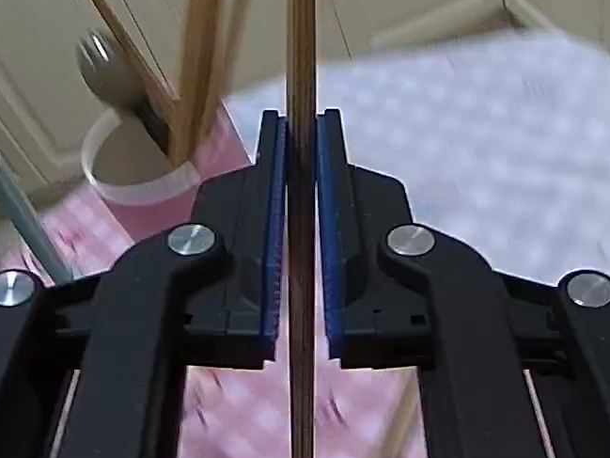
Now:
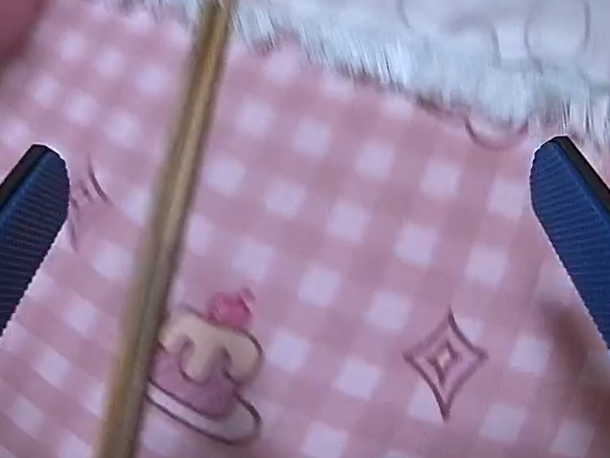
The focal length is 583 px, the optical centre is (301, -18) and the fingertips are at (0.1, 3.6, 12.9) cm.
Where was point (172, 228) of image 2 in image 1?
[398, 444]
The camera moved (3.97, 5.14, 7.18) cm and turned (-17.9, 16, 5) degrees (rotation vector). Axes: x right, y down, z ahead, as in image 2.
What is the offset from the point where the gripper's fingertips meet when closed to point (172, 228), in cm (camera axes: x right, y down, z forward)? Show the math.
In image 1: (398, 444)
Lens distortion: too large to triangulate
Depth by eye ~ 18.8 cm
Right of the camera ~ -4.5 cm
Down from the camera ~ 8.6 cm
From the fingertips = (right, down, depth) - fingertips = (-4.5, 8.6, 18.8) - (0.1, 3.6, 12.9) = (-4.6, 5.0, 5.9) cm
Between the fingers? no
